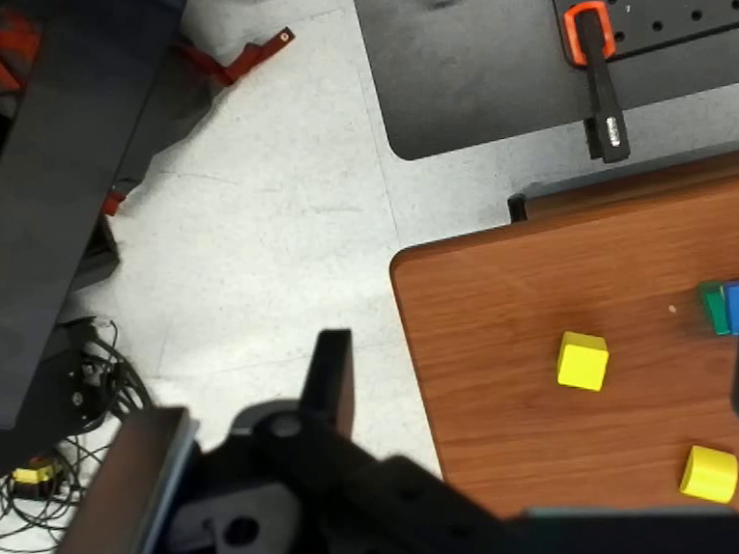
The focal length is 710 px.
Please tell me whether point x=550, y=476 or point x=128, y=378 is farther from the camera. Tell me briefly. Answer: My answer is point x=128, y=378.
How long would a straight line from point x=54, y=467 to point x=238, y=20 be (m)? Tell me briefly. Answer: Straight line: 1.11 metres.
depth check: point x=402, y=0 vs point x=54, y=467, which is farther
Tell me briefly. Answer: Point x=54, y=467 is farther.
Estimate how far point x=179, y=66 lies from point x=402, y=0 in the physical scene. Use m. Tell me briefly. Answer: 0.78 metres
